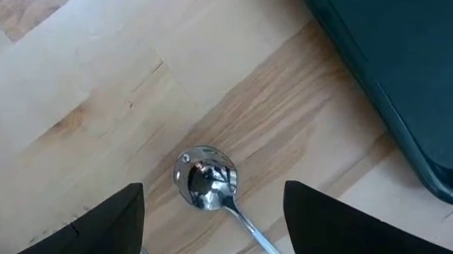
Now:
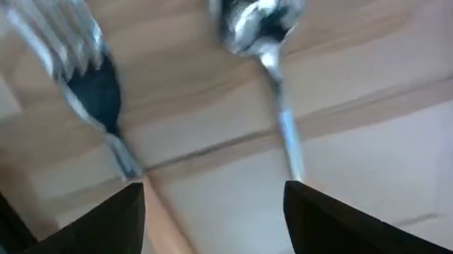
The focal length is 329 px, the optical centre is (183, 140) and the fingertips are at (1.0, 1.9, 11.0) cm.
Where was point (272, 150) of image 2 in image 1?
out of view
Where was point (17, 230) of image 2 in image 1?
out of view
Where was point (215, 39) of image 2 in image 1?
[194, 206]
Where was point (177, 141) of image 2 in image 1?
out of view
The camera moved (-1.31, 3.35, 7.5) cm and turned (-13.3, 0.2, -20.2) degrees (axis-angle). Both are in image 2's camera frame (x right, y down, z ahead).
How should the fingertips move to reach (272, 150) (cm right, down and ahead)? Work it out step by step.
In image 1: out of view, so can't triangulate
Estimated depth: about 15.6 cm
Right of the camera = (x - centre x) * depth / focal length = (272 - 183) * 15.6 / 329 = 4.2 cm
Down from the camera = (y - centre y) * depth / focal length = (150 - 140) * 15.6 / 329 = 0.5 cm
From the fingertips = (right, down, depth) - fingertips = (4.2, 0.5, 15.6) - (1.0, 1.9, 11.0) = (3.2, -1.4, 4.6) cm
Is that point where the fingertips would close? no
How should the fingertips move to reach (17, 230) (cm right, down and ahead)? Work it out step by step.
In image 1: out of view, so can't triangulate
Estimated depth: about 16.2 cm
Right of the camera = (x - centre x) * depth / focal length = (17 - 183) * 16.2 / 329 = -8.2 cm
Down from the camera = (y - centre y) * depth / focal length = (230 - 140) * 16.2 / 329 = 4.4 cm
From the fingertips = (right, down, depth) - fingertips = (-8.2, 4.4, 16.2) - (1.0, 1.9, 11.0) = (-9.2, 2.5, 5.2) cm
Is that point where the fingertips would close? no
